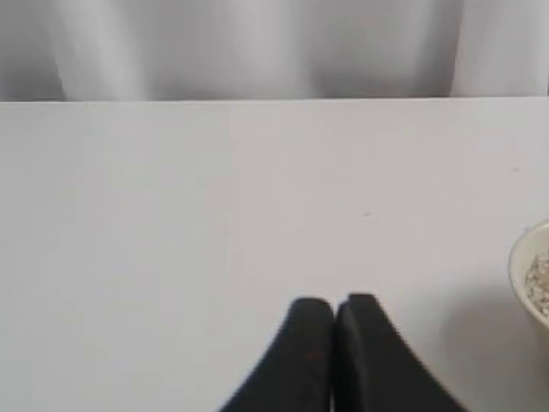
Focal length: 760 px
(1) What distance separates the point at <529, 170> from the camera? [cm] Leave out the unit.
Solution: 54.2
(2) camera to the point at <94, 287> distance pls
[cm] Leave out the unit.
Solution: 44.5
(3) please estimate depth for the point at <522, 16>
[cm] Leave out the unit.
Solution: 64.4
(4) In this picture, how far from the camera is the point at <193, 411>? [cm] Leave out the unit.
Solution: 35.1
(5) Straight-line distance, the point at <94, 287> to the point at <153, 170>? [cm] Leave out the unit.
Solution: 15.2
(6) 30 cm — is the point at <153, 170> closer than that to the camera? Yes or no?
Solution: no
